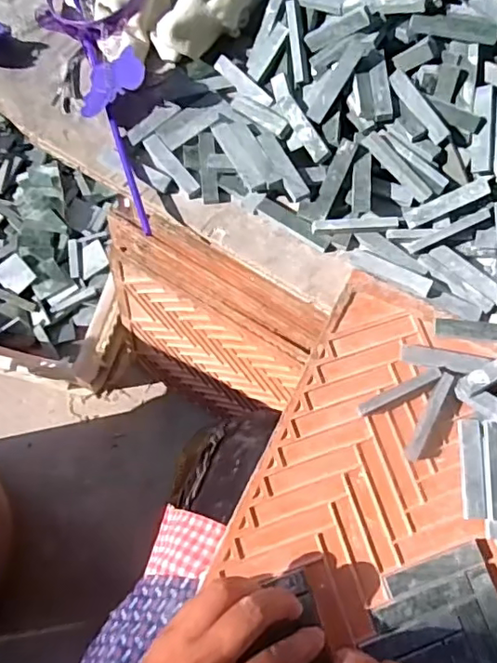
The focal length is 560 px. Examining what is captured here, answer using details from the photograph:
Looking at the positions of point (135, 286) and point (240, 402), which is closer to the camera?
point (135, 286)

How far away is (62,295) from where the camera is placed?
0.844 m

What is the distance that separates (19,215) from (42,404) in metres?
0.285

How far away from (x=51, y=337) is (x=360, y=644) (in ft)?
2.116

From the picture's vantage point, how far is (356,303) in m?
0.406

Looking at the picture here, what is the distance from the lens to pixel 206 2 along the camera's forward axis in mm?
412

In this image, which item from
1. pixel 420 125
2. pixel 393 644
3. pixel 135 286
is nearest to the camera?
pixel 393 644

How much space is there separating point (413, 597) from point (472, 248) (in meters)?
0.243

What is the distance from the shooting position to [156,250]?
612mm

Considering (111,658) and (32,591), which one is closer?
(111,658)

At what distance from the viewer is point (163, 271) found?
23.92 inches

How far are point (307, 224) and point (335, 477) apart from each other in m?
0.185

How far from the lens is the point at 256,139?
1.373ft

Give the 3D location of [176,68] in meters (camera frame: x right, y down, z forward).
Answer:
(-0.060, -0.219, 0.459)

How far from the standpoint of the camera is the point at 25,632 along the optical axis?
2.614 ft

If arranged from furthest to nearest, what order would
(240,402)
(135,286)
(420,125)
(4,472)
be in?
(4,472) → (240,402) → (135,286) → (420,125)

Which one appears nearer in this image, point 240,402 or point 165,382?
point 240,402

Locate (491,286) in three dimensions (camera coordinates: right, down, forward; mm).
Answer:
(177, -32, 396)

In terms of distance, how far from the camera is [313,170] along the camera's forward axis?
41.7cm

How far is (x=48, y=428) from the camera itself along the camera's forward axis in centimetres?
85.7

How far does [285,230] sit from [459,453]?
202mm

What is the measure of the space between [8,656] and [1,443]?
28.3 centimetres

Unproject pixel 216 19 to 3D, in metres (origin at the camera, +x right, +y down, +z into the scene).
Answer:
(-0.024, -0.239, 0.422)
